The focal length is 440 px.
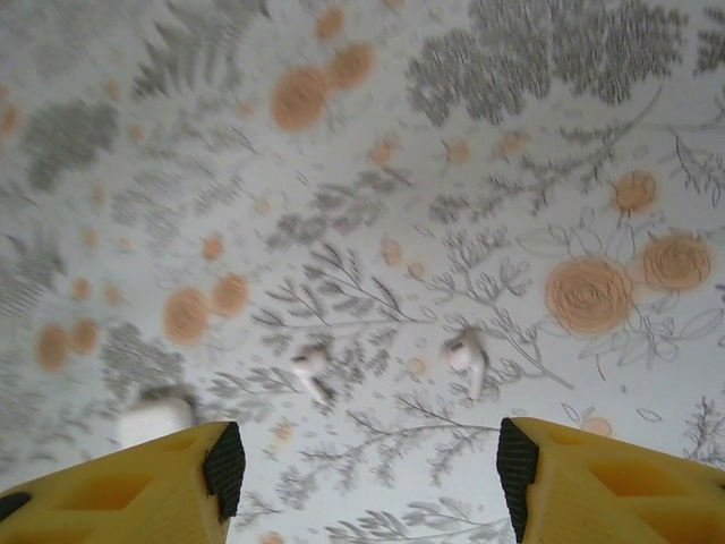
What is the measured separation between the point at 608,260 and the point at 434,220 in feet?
0.304

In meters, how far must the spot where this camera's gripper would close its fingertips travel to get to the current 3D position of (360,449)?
0.176

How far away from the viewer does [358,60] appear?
0.945ft

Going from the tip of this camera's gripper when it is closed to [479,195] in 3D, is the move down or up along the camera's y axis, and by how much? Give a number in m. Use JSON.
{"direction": "up", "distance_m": 0.078}

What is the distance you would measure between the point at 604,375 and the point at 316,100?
0.781 feet

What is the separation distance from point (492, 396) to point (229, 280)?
0.613 ft

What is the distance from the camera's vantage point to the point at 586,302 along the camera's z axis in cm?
22.0

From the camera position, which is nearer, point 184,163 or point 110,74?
point 184,163

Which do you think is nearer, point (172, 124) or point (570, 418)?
point (570, 418)

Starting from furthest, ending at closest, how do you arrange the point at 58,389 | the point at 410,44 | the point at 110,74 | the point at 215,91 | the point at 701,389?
the point at 110,74 → the point at 58,389 → the point at 215,91 → the point at 410,44 → the point at 701,389

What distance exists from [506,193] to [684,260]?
90 millimetres

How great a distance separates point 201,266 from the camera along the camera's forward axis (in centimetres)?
31.7

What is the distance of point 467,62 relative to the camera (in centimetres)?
25.9

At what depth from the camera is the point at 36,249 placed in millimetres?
391

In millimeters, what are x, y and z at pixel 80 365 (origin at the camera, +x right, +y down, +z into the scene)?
(-229, 76, 352)

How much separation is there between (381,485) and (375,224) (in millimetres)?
151

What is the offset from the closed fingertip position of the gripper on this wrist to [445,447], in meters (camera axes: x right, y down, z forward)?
(0.042, 0.059, 0.144)

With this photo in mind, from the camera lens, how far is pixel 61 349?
36.3cm

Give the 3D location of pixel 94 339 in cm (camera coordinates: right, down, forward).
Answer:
(-21.7, 5.4, 35.0)

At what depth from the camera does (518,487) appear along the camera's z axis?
0.084m

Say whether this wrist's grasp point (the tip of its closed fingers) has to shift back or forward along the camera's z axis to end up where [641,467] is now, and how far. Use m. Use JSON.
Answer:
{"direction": "back", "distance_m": 0.024}

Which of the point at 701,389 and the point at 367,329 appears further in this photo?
the point at 367,329

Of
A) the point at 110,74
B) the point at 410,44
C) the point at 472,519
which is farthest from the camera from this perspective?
the point at 110,74

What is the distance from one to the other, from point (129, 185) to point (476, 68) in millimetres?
279

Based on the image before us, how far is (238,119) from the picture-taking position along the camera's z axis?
321 mm

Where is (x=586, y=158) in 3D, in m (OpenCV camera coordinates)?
(0.115, -0.059, 0.228)

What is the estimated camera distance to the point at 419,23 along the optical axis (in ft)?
0.900
